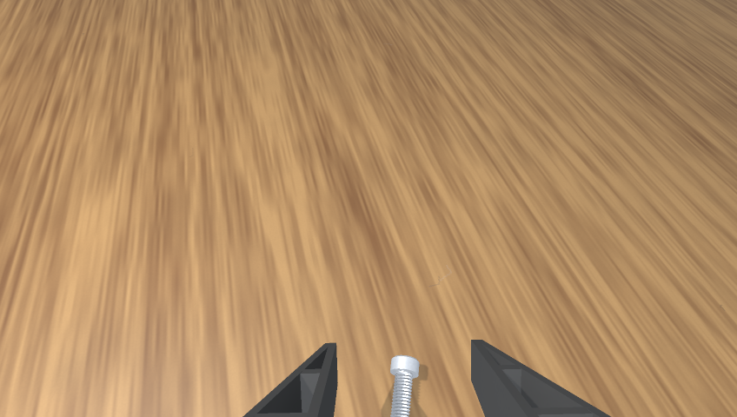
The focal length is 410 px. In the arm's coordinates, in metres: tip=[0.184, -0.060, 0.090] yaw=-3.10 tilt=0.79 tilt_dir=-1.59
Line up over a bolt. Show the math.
Bolt: pixel (402, 383)
Going straight down, the gripper lands at: (392, 394)
Gap right in the image ≈ 0.003 m
Gap up in the image ≈ 0.002 m
Image right, in the arm's axes = (cos(yaw), sin(yaw)) = (cos(-3.10), sin(-3.10)) = (-0.999, -0.042)
Image up, in the arm's axes = (-sin(yaw), cos(yaw)) = (0.042, -0.999)
Move = gap right * image right + gap up * image up = 0.003 * (-0.999, -0.042) + 0.002 * (0.042, -0.999) = (-0.003, -0.002) m
Target = tip + move = (0.184, -0.060) + (-0.003, -0.002) = (0.181, -0.062) m
Length of the move = sqrt((-0.003)^2 + (-0.002)^2) = 0.004 m
Lined up before moving (within 0.02 m)? 0.004 < 0.02, so yes
